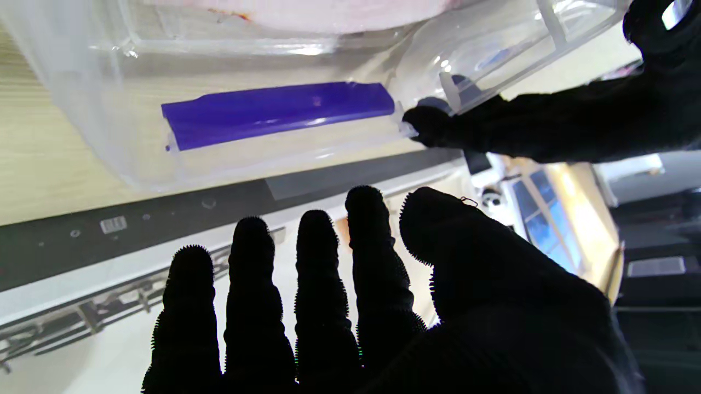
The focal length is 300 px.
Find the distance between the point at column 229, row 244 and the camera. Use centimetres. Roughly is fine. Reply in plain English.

The distance between the lens and the point at column 229, row 244 is 47 cm.

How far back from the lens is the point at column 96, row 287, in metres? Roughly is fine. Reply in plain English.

Looking through the camera, the point at column 96, row 287 is about 0.35 m away.

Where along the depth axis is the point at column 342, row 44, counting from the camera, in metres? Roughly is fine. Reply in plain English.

In camera coordinates, the point at column 342, row 44 has a depth of 0.20 m.

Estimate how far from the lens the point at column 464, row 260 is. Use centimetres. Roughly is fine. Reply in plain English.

The depth of the point at column 464, row 260 is 7 cm.

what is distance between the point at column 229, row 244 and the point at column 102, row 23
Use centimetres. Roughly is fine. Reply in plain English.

The point at column 229, row 244 and the point at column 102, row 23 are 38 cm apart.

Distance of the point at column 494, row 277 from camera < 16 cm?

Yep.

